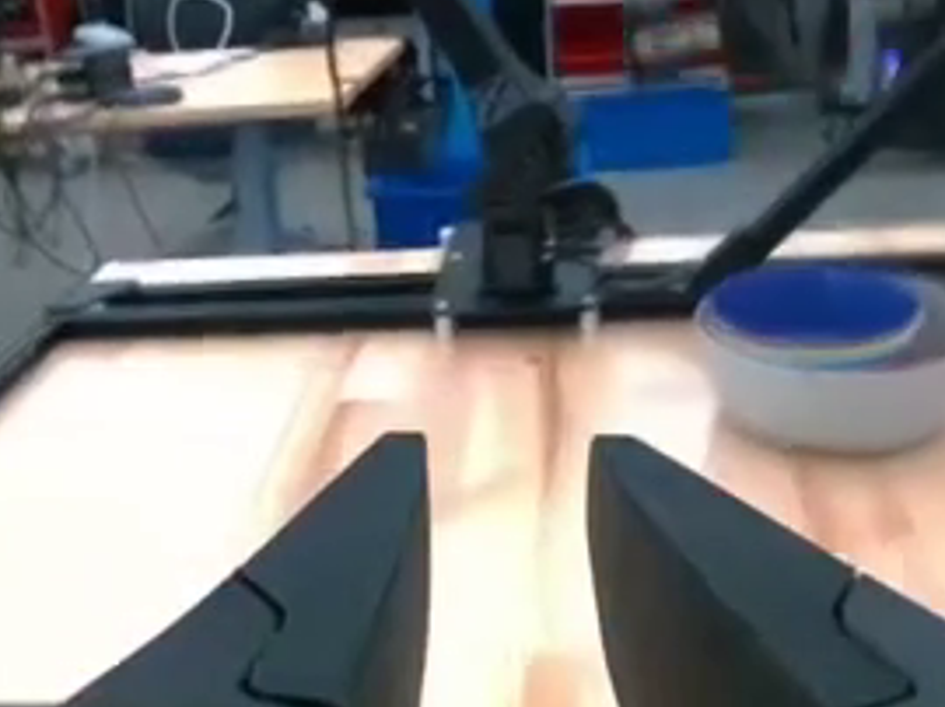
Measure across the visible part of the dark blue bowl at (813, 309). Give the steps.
Actual size ≈ 12.3 cm
Edges: (708, 313), (922, 313)
Size in the image = 922 − 708 = 214 px
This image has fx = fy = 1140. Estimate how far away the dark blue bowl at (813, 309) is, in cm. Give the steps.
Depth = focal length × actual size / size in the image = 1140 × 12.3 / 214 = 65.5 cm
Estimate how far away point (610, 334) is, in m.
0.85
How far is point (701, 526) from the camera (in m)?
0.08
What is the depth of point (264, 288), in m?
0.97
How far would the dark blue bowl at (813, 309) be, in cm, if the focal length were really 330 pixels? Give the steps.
Depth = focal length × actual size / size in the image = 330 × 12.3 / 214 = 19.0 cm
